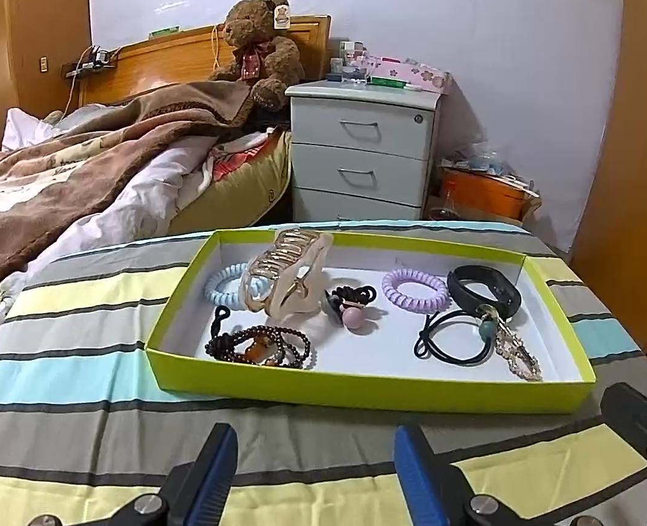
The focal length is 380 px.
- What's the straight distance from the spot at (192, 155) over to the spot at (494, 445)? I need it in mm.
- Straight line: 844 millimetres.
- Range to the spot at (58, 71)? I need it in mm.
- The depth is 1498 millimetres.
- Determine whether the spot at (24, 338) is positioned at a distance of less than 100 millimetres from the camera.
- no
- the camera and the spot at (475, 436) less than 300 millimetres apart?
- yes
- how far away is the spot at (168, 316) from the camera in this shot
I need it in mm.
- I'd say 228 millimetres.
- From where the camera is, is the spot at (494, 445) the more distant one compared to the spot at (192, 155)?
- no
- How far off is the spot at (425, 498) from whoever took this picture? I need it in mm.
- It's roughly 76 millimetres from the lens.
